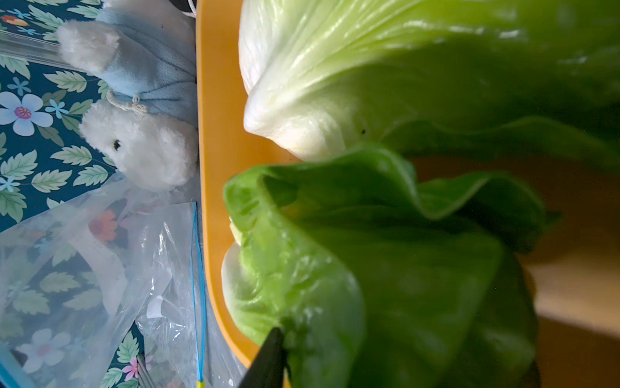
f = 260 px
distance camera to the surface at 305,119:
11.1 centimeters
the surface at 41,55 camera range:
59.6 centimeters
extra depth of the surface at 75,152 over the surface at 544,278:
55.0 centimeters
